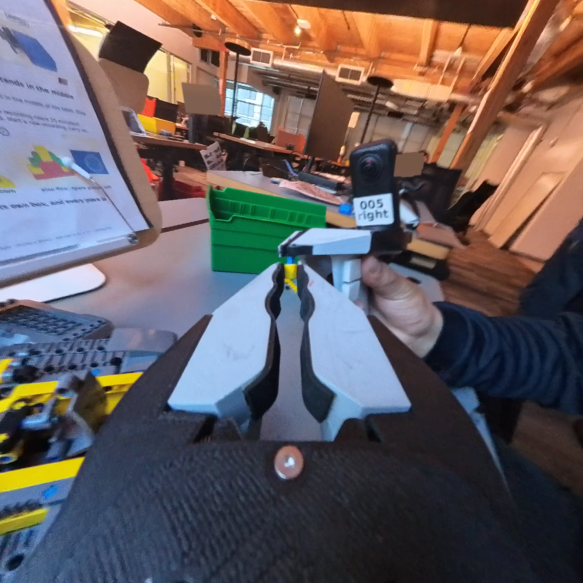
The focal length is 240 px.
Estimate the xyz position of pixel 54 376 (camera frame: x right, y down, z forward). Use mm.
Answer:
(-142, 51, 147)

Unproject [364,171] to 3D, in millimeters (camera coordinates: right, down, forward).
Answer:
(72, -118, 241)

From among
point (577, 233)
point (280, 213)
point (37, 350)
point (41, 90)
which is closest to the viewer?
point (37, 350)

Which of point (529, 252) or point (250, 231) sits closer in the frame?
point (250, 231)

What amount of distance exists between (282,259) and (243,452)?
15.36 inches

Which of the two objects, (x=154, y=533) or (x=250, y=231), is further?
(x=250, y=231)

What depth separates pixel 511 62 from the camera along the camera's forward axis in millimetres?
2614

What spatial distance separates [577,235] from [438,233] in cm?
41.3

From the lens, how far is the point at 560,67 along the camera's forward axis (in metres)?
3.901

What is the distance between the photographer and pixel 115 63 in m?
1.365

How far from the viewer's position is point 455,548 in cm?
4.0

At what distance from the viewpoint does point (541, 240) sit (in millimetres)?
4247

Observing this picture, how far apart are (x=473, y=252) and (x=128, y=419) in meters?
5.214

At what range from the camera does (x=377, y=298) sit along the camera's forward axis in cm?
23.3

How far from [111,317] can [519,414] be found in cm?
103.1

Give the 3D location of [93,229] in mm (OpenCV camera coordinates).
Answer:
(-212, -67, 262)

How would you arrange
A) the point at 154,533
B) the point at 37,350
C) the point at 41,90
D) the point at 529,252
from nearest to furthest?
the point at 154,533 < the point at 37,350 < the point at 41,90 < the point at 529,252

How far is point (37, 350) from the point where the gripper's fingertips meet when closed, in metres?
0.187

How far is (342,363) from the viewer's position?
7.5 cm

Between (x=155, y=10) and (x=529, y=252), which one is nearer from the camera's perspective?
(x=529, y=252)

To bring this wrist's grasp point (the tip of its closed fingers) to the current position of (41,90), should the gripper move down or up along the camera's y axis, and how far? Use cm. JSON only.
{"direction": "up", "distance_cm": 17.9}

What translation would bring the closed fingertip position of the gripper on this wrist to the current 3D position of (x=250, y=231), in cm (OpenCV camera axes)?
(-6.5, -8.0, 23.4)

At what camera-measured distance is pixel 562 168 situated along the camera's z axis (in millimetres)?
4054

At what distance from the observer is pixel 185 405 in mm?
64

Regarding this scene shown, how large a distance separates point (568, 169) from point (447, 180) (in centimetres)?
425.3

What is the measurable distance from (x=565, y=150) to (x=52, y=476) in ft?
21.954

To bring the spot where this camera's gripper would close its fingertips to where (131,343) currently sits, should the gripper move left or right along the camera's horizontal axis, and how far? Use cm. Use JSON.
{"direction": "left", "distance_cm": 11.3}
